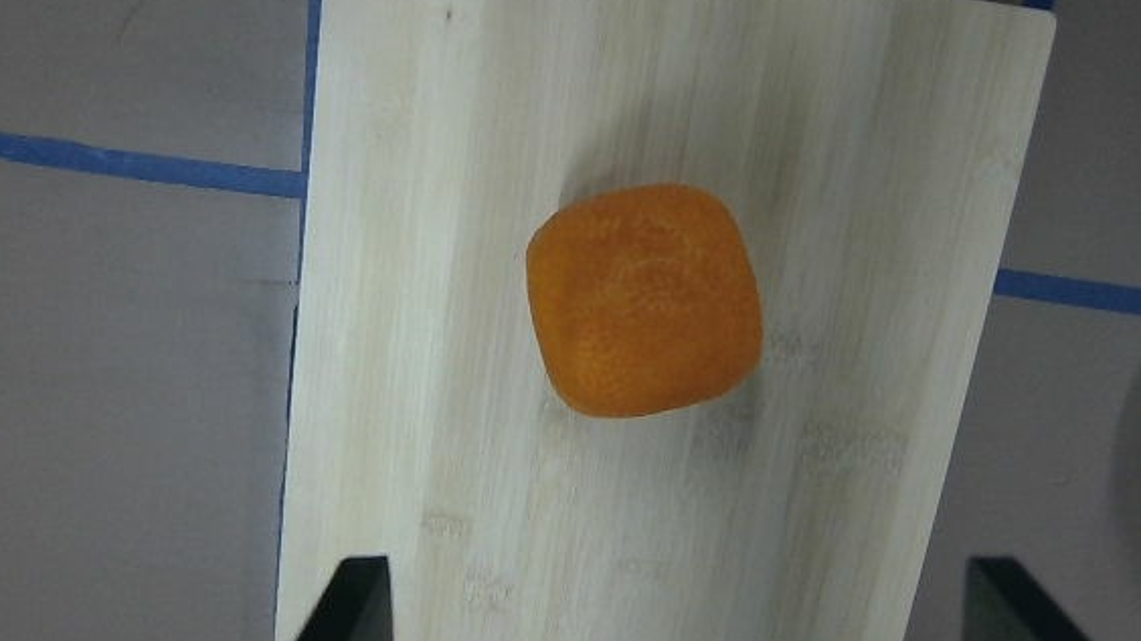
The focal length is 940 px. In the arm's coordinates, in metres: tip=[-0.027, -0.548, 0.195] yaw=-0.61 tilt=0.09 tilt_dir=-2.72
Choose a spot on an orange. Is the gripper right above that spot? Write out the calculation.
Orange: pixel (644, 294)
Where the gripper would land: (662, 377)
Gap right in the image ≈ -0.004 m
Gap up in the image ≈ 0.024 m
Image right, in the arm's axes = (cos(yaw), sin(yaw)) = (cos(-0.61), sin(-0.61)) = (0.820, -0.573)
Image up, in the arm's axes = (-sin(yaw), cos(yaw)) = (0.573, 0.820)
Move = gap right × image right + gap up × image up = -0.004 × (0.820, -0.573) + 0.024 × (0.573, 0.820) = (0.010, 0.022) m
New position = tip + move = (-0.027, -0.548) + (0.010, 0.022) = (-0.017, -0.526) m
Length of the move = √(0.010² + 0.022²) = 0.024 m
Lined up (within 0.02 m)? 0.024 ≥ 0.02, so no
